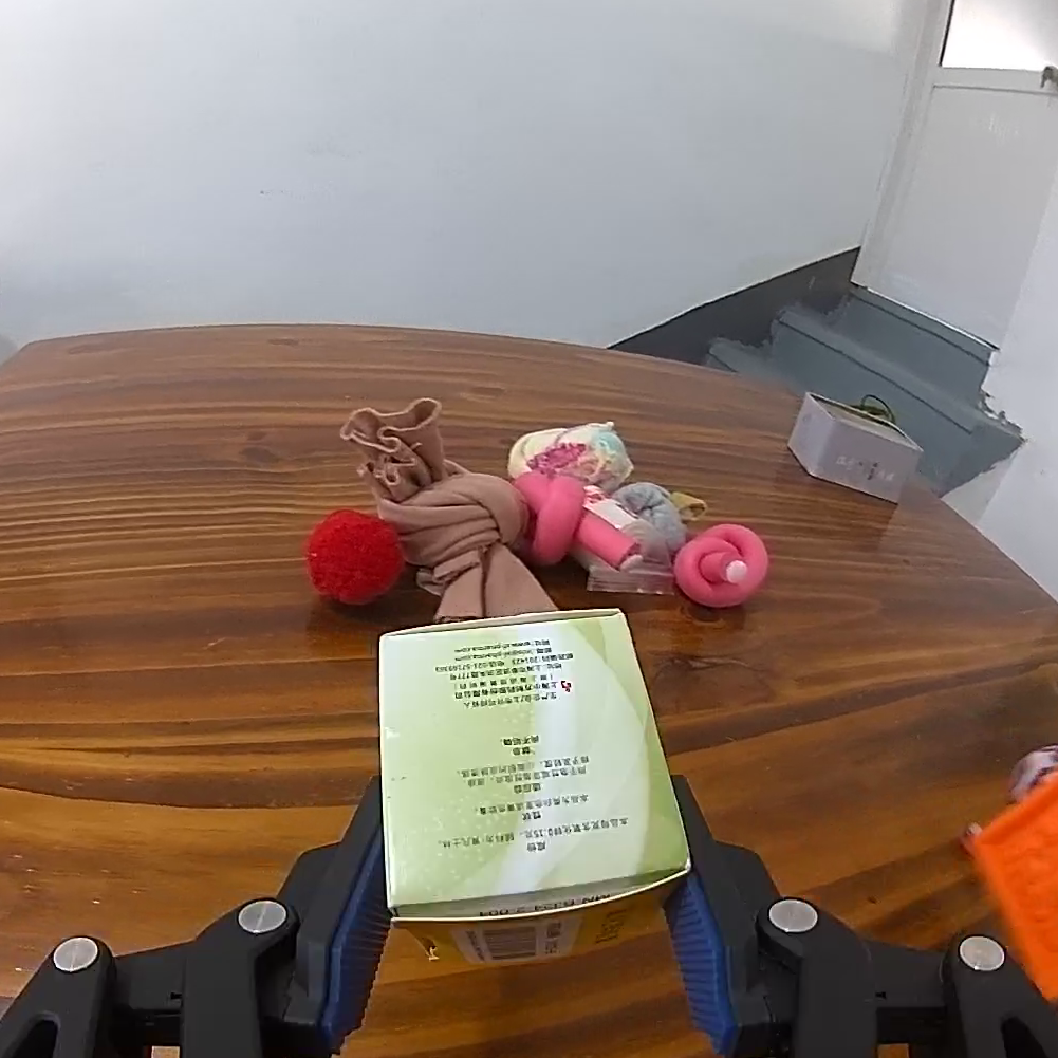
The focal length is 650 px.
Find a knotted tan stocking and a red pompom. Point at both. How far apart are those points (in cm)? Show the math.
Knotted tan stocking: pixel (450, 516), depth ≈ 27.1 cm
Red pompom: pixel (355, 555), depth ≈ 25.4 cm
Gap in the image plane ≈ 4.1 cm
Depth gap = 27.1 − 25.4 = 1.7 cm
Distance = √(gap in the image plane² + depth gap²) = √(4.1² + 1.7²) = 4.4 cm
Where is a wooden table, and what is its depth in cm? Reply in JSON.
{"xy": [43, 622], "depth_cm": 22.5}
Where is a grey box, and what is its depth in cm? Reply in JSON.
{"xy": [852, 447], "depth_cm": 51.3}
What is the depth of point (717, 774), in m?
0.24
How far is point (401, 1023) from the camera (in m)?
0.14
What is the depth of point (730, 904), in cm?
7.9
